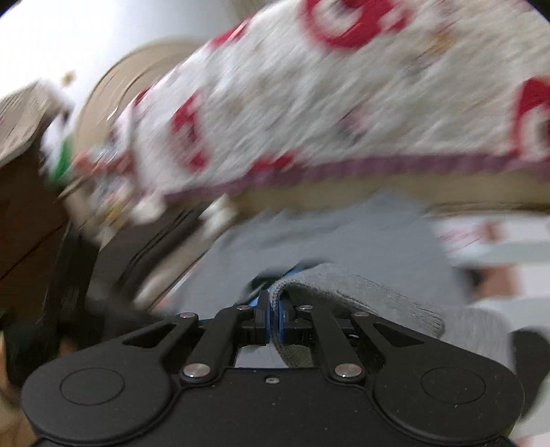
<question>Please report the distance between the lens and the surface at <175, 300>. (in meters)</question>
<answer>0.520</answer>
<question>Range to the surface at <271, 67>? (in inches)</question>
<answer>19.3</answer>
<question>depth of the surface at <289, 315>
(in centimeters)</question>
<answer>10.2</answer>
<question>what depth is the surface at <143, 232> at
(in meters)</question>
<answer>0.603</answer>
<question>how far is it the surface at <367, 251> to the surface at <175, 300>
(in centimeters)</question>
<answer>40.3</answer>
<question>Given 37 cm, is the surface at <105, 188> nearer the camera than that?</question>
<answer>No</answer>
